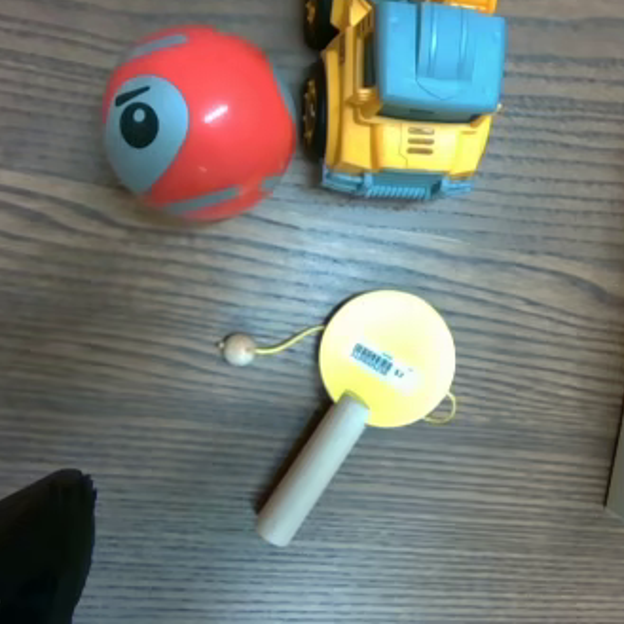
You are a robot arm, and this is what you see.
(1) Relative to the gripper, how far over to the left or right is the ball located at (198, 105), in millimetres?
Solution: Estimate: 54 mm to the left.
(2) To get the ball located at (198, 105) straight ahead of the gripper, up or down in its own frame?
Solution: Shift up.
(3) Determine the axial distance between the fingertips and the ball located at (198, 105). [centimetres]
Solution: 10.1 cm.
